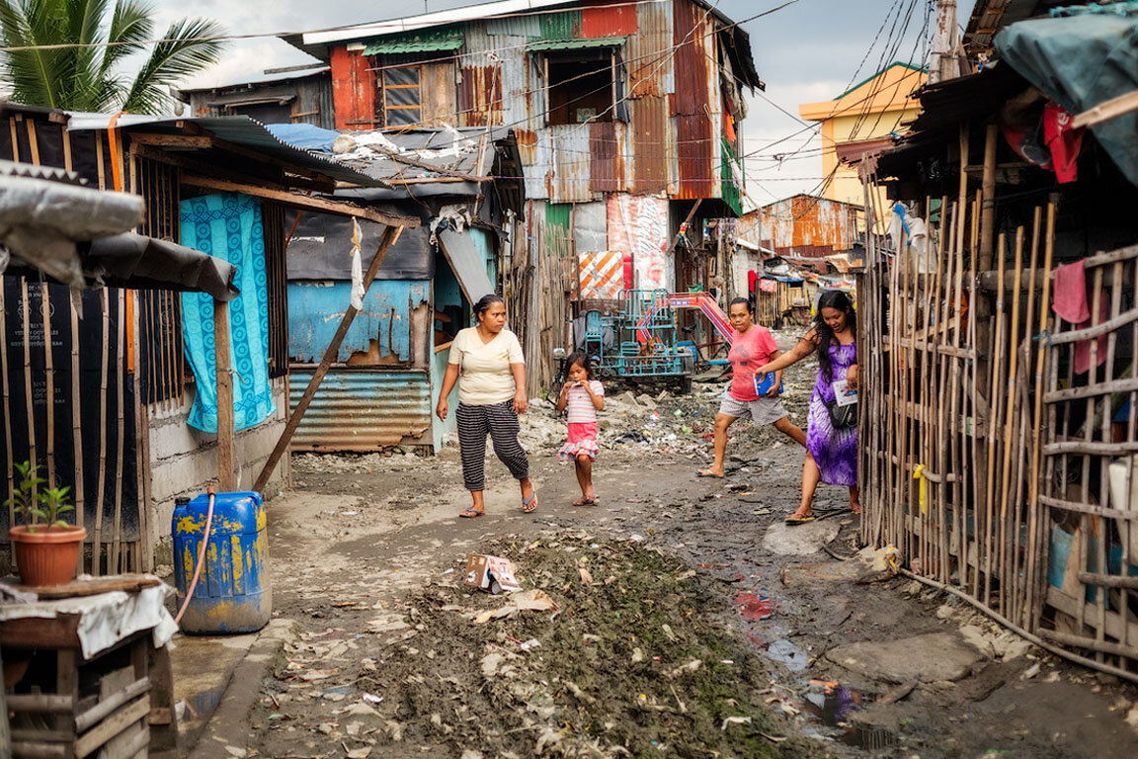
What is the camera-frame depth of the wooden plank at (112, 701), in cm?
325.6
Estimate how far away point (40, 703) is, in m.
3.053
